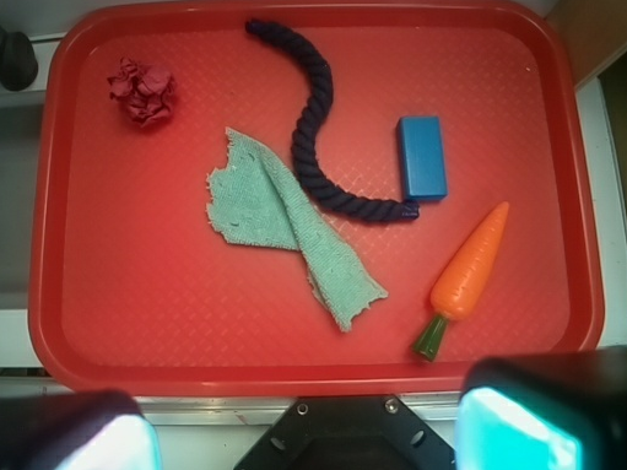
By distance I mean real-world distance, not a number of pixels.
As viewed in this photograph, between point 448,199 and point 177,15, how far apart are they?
26.9 cm

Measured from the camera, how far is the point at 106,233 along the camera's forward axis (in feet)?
1.025

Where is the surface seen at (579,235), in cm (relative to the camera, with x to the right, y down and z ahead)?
(20.6, -0.1, 30.5)

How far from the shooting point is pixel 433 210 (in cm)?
31.6

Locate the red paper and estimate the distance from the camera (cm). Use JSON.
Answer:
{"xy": [144, 88], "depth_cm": 30.9}

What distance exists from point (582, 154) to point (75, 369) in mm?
421

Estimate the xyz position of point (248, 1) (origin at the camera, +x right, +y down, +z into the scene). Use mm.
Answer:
(-54, -194, 336)

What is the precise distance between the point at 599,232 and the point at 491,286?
111mm

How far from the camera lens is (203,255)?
1.015ft

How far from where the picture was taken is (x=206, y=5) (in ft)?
1.095

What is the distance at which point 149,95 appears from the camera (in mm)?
312

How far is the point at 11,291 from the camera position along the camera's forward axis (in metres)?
0.314

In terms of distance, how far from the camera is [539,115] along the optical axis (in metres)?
0.332

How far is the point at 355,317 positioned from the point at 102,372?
192 millimetres

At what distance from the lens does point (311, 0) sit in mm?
335
